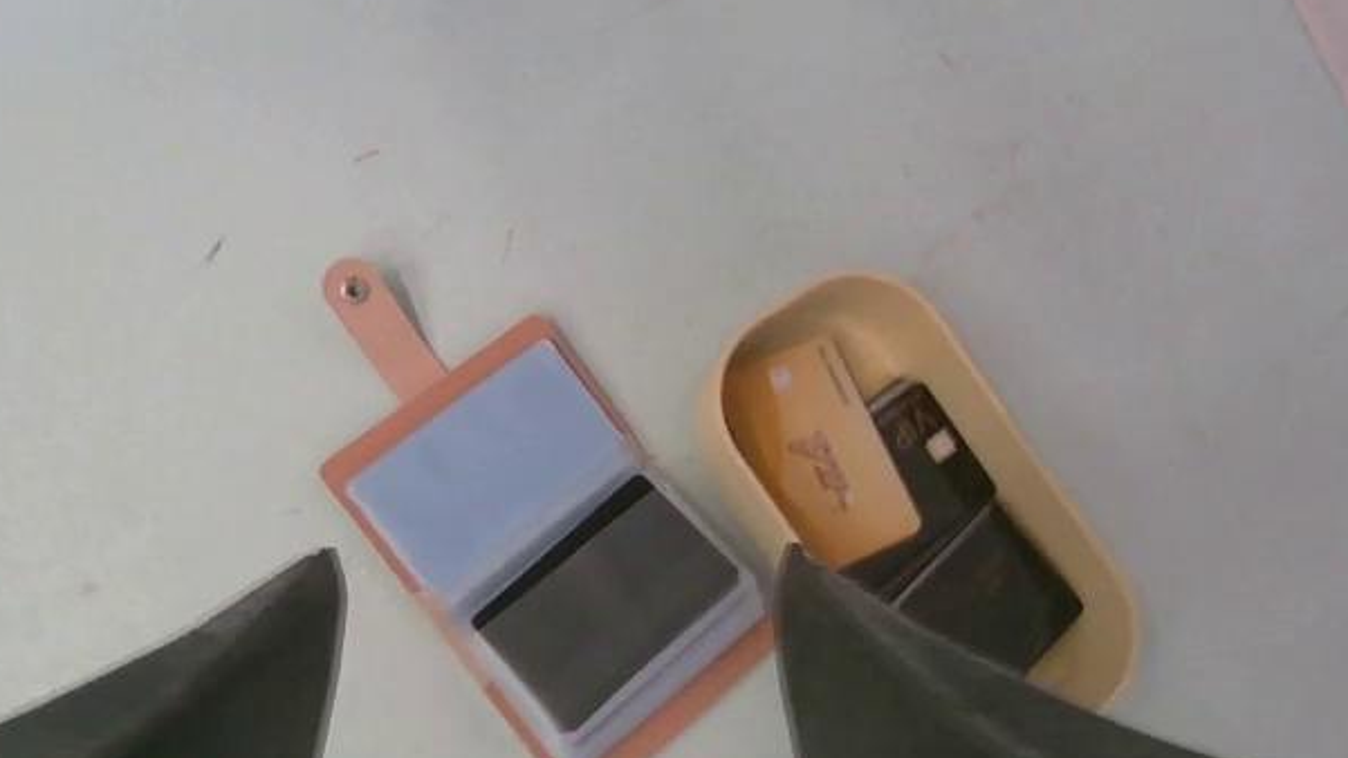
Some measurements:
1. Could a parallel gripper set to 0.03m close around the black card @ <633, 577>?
No.
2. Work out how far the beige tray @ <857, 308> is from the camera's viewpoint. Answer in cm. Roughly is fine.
38cm.
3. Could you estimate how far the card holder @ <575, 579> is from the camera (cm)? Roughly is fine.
35cm.
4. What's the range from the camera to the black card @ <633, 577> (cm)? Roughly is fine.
35cm.
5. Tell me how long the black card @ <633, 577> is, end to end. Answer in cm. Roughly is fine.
8cm.
